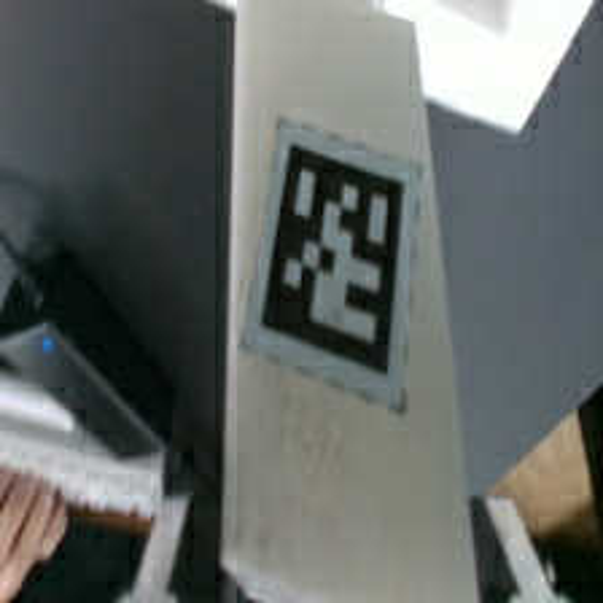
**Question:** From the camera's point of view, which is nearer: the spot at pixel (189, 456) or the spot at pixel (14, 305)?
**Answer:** spot at pixel (14, 305)

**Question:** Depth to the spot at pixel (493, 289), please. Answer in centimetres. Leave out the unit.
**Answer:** 25.6

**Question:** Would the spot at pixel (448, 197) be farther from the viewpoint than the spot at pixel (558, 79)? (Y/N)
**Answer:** Y

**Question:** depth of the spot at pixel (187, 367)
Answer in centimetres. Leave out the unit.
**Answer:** 32.2

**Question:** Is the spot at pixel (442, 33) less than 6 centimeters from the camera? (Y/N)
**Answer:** N

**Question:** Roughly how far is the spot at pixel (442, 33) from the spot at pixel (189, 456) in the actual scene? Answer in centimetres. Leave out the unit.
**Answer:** 32.3

